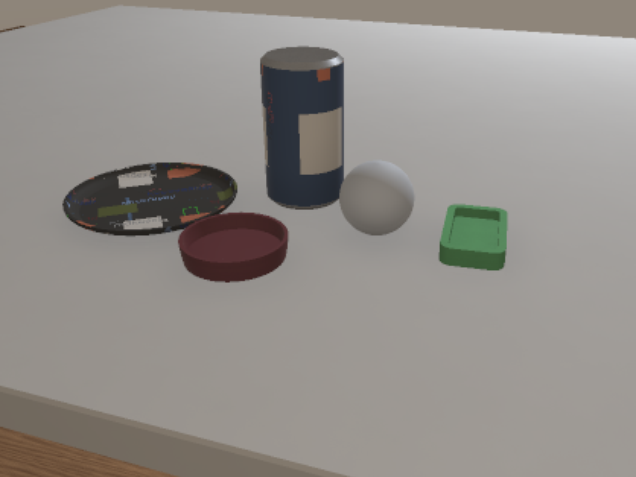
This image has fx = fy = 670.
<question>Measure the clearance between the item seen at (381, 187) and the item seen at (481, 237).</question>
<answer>Approximately 2.6 centimeters.</answer>
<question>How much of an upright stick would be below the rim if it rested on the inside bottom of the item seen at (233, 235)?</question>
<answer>Approximately 1.2 centimeters.</answer>
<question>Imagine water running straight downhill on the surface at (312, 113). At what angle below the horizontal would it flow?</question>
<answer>Approximately 90 degrees.</answer>
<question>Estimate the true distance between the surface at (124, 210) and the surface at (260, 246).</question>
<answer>Approximately 13.4 centimeters.</answer>
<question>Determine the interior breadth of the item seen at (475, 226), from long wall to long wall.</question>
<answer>Approximately 3.4 centimeters.</answer>
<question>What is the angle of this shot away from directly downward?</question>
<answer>Approximately 62 degrees.</answer>
